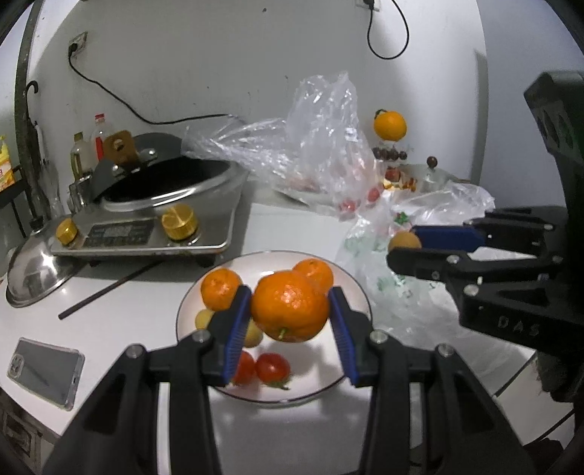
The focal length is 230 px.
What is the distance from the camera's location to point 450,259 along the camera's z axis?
97 millimetres

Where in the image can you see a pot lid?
(33, 271)

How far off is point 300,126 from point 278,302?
322mm

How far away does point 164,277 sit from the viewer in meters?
0.278

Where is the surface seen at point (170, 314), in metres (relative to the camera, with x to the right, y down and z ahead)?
(-0.136, 0.087, 0.224)

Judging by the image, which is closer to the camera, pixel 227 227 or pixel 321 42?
pixel 227 227

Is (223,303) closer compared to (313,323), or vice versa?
(313,323)

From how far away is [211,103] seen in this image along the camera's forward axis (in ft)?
1.815

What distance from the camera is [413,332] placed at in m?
0.193

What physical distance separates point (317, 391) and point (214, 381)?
0.317 feet

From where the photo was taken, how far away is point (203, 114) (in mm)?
565

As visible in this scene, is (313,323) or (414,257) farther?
(414,257)

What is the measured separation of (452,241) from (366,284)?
5.53 inches

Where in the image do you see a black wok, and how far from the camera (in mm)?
(165, 203), 290 mm

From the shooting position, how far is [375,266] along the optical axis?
287 millimetres

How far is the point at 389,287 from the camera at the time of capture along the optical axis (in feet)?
0.835

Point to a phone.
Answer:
[45, 372]

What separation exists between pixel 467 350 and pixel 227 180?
15.90 inches

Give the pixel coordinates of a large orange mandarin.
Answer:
[289,310]

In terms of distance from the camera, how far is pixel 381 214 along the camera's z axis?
342 millimetres

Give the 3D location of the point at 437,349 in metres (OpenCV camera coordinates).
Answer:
(0.054, 0.041, 0.065)

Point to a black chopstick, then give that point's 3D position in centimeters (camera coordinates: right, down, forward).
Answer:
(108, 289), at (-25.7, 7.4, 24.3)

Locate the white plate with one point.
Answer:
[312,384]
